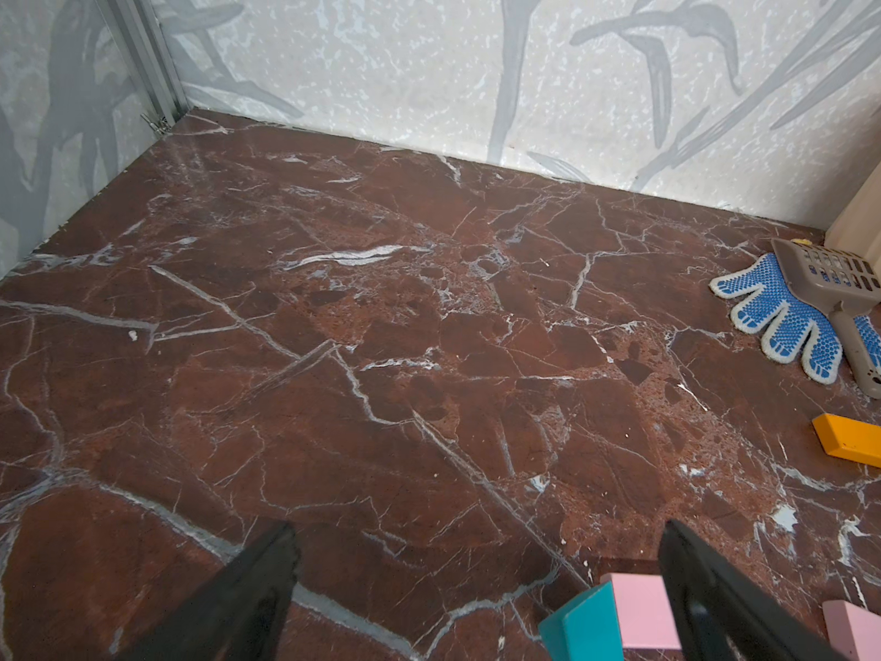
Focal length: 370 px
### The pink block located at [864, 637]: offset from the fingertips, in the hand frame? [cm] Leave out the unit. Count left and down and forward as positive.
-21.2, 14.4, 4.6

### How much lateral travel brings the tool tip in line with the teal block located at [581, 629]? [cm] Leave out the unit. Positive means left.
-4.7

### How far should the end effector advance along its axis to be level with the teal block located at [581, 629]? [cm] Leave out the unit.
3.0

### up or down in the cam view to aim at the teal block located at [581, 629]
down

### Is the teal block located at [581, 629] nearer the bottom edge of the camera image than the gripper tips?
yes

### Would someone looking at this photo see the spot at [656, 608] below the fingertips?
yes

